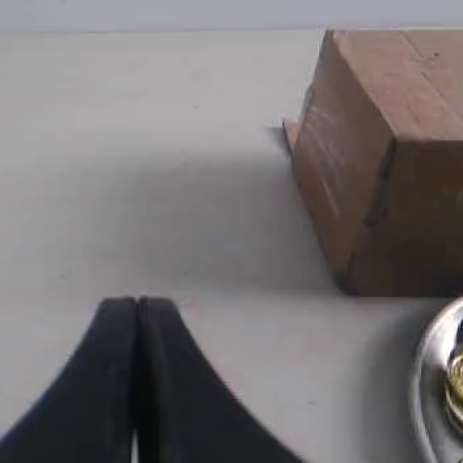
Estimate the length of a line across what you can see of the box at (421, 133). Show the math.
Real span ≈ 16.4 cm
Edges: (421, 30), (421, 294)
Apparent span = 294 - 30 = 264 px
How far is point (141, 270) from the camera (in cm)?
38.4
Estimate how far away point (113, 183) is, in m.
0.455
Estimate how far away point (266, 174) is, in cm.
46.4
